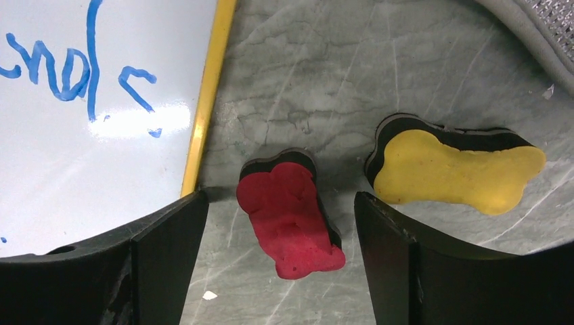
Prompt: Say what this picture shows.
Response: A black gripper is positioned over a red eraser on a grey surface, with a yellow eraser and a marked whiteboard nearby.

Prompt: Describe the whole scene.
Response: Two erasers with black undersides, one red and one yellow, lie on a grey surface, and the two dark fingers of a gripper reach in from the bottom on either side of the red one. On the left is a white board with blue handwriting and a yellowish edge. Part of a grey object with a textured area shows in the top right corner.

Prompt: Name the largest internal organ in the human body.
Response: The liver is the largest internal organ in the human body.

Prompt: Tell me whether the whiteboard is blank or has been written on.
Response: The whiteboard has been written on.

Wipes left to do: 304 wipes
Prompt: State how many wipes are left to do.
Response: There are 304 wipes left to do.

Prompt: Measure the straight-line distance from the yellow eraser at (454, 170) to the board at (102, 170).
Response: 16.1 cm

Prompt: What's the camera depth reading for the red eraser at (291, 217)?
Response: 13.1 cm

